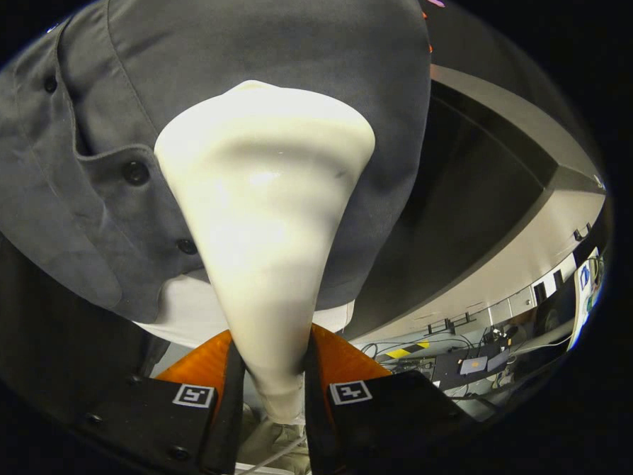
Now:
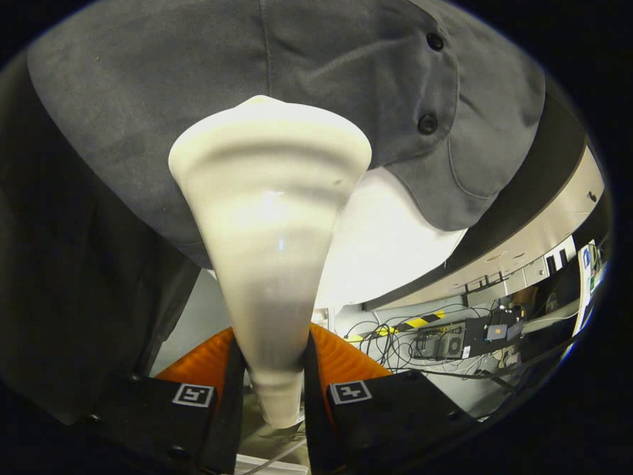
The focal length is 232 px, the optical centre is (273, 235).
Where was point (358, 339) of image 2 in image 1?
hidden
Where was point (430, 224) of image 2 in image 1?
hidden
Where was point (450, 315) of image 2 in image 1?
[435, 345]
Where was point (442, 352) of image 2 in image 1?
hidden
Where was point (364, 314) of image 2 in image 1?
hidden
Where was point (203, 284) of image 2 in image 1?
hidden
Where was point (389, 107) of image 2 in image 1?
[146, 241]
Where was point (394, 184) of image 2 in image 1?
[199, 280]
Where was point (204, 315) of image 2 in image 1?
hidden
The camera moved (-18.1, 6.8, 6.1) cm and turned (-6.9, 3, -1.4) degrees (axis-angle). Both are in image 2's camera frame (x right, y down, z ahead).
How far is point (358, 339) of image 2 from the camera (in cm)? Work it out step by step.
Match in image 1: hidden, so can't triangulate
Depth ~ 95.8 cm
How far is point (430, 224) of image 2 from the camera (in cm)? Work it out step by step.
Match in image 1: hidden, so can't triangulate
Depth ~ 19.7 cm
